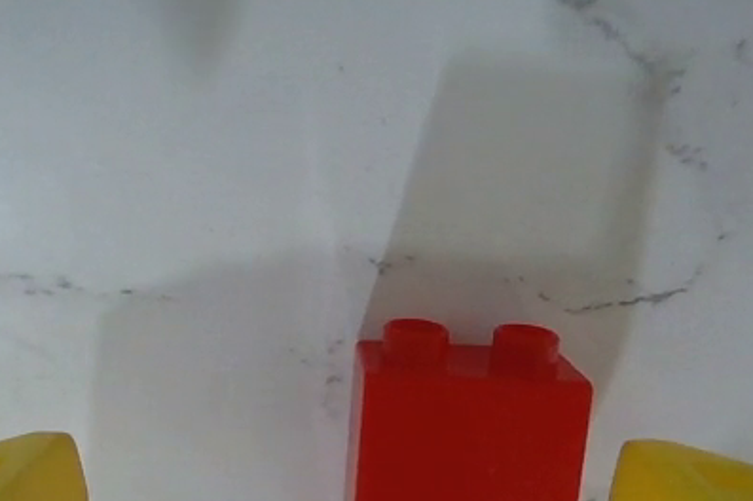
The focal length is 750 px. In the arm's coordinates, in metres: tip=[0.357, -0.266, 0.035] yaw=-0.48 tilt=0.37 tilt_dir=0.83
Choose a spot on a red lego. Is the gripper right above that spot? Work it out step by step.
Red lego: pixel (467, 471)
Where the gripper would land: (343, 455)
Gap right in the picture ≈ 0.017 m
Gap up in the picture ≈ -0.002 m
Picture right, in the arm's axes = (cos(yaw), sin(yaw)) = (cos(-0.48), sin(-0.48)) = (0.887, -0.462)
Picture up, in the arm's axes = (-sin(yaw), cos(yaw)) = (0.462, 0.887)
Move = gap right × picture right + gap up × picture up = 0.017 × (0.887, -0.462) + (-0.002) × (0.462, 0.887) = (0.014, -0.010) m
Target = tip + move = (0.357, -0.266) + (0.014, -0.010) = (0.371, -0.276) m
Distance to move = √(0.014² + (-0.010)²) = 0.017 m
Lined up (within 0.02 m)? 0.017 < 0.02, so yes
